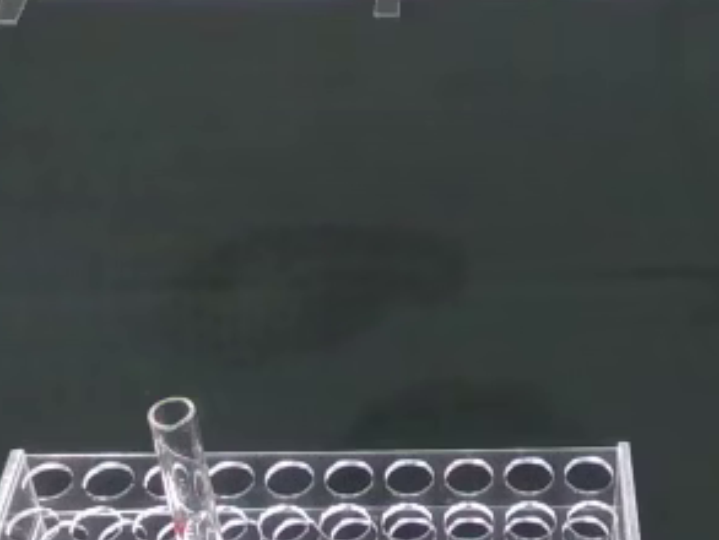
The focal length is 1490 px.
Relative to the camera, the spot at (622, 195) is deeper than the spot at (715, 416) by 14.8 cm.
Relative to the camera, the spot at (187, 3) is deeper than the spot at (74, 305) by 26.0 cm.
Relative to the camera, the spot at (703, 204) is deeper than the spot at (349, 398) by 11.2 cm.
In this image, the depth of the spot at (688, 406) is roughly 71.7 cm.
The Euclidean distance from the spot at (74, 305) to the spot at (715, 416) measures 33.8 cm.
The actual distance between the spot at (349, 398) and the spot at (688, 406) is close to 16.6 cm.
